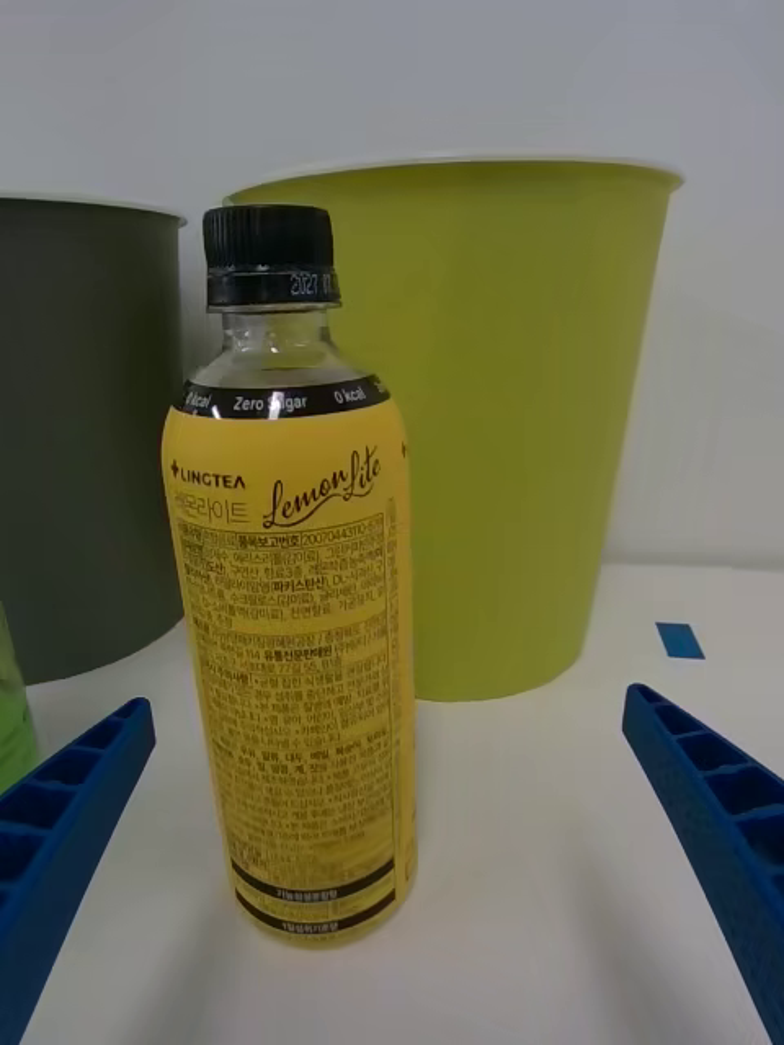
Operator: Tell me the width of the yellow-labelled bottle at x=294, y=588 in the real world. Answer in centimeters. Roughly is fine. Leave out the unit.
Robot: 6
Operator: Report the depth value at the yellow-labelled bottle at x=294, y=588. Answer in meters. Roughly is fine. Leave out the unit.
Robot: 0.15
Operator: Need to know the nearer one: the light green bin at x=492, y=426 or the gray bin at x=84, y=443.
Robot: light green bin
